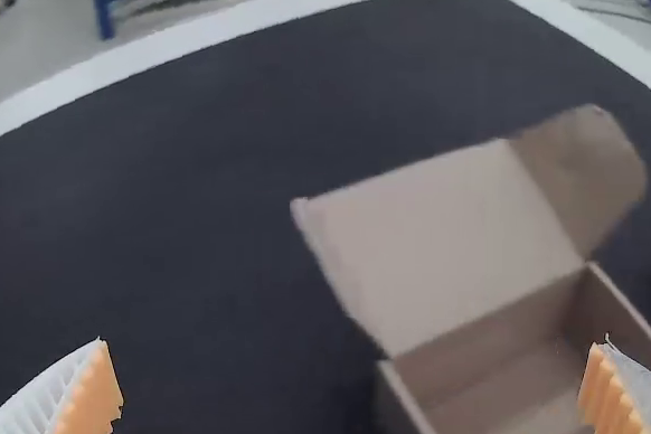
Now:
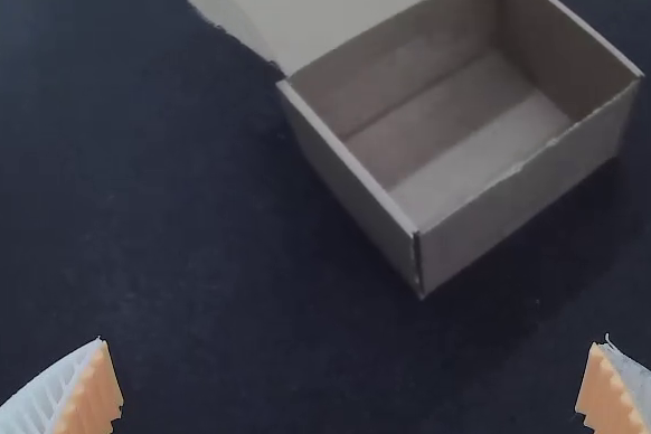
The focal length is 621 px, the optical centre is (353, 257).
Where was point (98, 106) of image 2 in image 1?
[184, 322]
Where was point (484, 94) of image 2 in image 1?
[549, 377]
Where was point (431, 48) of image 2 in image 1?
[512, 335]
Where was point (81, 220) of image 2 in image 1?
[160, 432]
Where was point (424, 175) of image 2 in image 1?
out of view
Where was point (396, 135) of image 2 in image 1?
[469, 411]
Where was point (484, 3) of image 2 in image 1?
[565, 295]
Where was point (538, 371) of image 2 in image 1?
out of view
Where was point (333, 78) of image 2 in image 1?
[428, 360]
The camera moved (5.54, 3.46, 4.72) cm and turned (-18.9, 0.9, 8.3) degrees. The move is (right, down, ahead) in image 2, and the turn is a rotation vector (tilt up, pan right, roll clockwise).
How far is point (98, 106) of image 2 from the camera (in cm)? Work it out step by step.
In image 1: (184, 322)
Lens distortion: too large to triangulate
Depth ≈ 46.7 cm
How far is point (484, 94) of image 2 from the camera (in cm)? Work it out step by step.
In image 1: (549, 377)
Lens distortion: too large to triangulate
Depth ≈ 41.7 cm
